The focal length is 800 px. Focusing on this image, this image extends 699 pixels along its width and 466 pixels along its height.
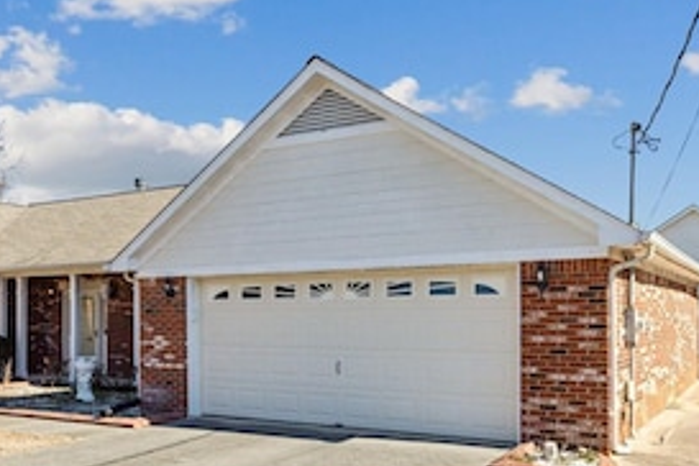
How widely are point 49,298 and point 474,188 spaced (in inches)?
498

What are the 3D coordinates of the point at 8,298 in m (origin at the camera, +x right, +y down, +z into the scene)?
(-8.81, 1.69, 19.56)

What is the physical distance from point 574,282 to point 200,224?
19.3 ft

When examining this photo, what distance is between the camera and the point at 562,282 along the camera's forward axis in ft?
32.6

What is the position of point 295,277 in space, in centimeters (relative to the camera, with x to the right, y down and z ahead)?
(-86, 70, 1203)

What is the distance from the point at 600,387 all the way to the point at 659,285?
5266mm

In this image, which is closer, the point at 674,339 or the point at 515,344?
the point at 515,344

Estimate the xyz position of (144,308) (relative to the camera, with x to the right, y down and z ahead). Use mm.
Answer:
(-3600, 1329, 13493)

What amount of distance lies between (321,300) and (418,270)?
1673 mm

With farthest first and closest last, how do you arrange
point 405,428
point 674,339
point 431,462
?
point 674,339
point 405,428
point 431,462

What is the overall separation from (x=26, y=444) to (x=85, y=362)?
15.0 ft

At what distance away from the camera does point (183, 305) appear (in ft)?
42.7

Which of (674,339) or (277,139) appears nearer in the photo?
(277,139)

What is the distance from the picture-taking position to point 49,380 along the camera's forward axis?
1841 cm

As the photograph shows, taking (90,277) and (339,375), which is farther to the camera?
(90,277)

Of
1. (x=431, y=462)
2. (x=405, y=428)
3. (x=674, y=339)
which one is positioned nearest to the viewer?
(x=431, y=462)

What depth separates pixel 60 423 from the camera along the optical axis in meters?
12.1

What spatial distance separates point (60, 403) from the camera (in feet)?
47.7

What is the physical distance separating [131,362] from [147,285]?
4.79m

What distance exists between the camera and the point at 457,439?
10.4 m

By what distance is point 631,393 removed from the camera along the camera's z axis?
425 inches

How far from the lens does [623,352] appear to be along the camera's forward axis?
10535 millimetres

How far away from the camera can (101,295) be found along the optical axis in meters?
18.3
